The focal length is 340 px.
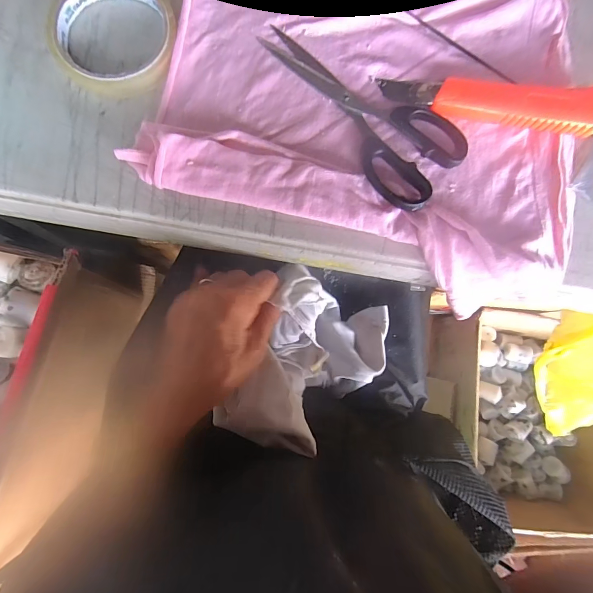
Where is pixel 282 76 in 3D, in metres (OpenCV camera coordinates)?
(-0.010, -0.163, 0.253)

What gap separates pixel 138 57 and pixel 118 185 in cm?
10.3

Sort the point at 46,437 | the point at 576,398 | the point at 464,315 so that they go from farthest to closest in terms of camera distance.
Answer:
the point at 46,437
the point at 576,398
the point at 464,315

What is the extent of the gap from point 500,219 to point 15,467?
1.722 ft

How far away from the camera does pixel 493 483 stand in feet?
2.116

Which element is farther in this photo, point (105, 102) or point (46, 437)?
point (46, 437)

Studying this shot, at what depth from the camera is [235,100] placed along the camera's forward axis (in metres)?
0.250

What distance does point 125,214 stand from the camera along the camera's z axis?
242 millimetres

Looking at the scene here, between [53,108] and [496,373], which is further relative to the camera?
[496,373]

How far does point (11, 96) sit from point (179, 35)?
127 mm

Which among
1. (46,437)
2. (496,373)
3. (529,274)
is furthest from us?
(496,373)

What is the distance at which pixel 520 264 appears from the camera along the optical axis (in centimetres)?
23.4

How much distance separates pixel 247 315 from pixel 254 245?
5.5 centimetres

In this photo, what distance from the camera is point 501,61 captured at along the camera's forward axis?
0.270 metres

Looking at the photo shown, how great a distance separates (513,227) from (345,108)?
152mm

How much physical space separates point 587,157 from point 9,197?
1.431ft

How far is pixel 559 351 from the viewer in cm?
33.9

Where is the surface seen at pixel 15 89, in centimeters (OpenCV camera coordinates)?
(-20.0, -14.7, 24.3)

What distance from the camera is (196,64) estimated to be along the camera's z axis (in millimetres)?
250

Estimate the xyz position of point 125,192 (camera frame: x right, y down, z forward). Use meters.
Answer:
(-0.121, -0.073, 0.242)

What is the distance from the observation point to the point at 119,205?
9.51 inches

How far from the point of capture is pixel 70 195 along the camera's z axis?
0.784 feet

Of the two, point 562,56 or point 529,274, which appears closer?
point 529,274
